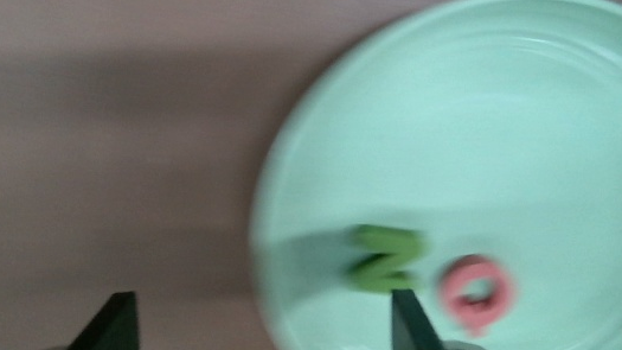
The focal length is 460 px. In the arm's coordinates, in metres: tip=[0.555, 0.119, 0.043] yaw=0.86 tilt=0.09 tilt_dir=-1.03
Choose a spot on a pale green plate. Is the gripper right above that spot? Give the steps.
Pale green plate: at (528, 120)
Where the gripper would land: (268, 270)
Error right in the picture: about 0.110 m
Error up in the picture: about 0.056 m
Picture right, in the arm's axes = (cos(yaw), sin(yaw)) = (cos(0.86), sin(0.86)) = (0.652, 0.758)
Picture up, in the arm's axes = (-sin(yaw), cos(yaw)) = (-0.758, 0.652)
Move = error right * picture right + error up * picture up = 0.110 * (0.652, 0.758) + 0.056 * (-0.758, 0.652) = (0.029, 0.120) m
Goal = tip + move = (0.555, 0.119) + (0.029, 0.120) = (0.584, 0.239) m
Distance to move = sqrt(0.029^2 + 0.120^2) = 0.123 m
Lined up (within 0.02 m)? 0.123 >= 0.02, so no
